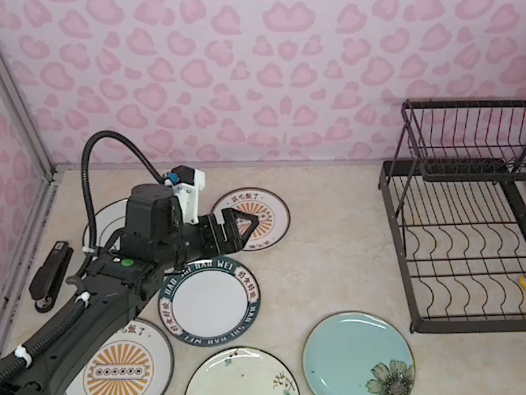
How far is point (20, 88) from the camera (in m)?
1.09
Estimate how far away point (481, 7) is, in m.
0.97
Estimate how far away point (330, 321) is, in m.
0.94
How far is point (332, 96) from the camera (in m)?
1.12
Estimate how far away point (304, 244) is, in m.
1.08
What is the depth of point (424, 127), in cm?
119.7
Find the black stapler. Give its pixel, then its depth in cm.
(60, 255), 103.8 cm
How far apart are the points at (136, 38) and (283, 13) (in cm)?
30.1
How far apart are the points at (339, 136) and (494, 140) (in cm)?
38.5
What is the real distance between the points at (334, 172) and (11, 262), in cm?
77.2
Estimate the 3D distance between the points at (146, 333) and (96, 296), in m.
0.39
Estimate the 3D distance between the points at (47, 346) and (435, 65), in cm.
92.3
